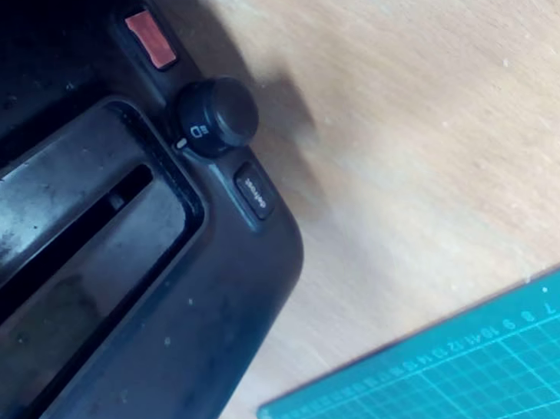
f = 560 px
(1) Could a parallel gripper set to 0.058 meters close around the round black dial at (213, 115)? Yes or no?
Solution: yes
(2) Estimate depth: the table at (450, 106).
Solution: Looks like 28.4 centimeters.
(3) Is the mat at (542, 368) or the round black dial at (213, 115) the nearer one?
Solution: The round black dial is closest.
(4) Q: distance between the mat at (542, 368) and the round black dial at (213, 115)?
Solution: Roughly 26.1 centimeters in a straight line.
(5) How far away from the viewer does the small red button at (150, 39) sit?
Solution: About 25.9 centimeters from the camera.
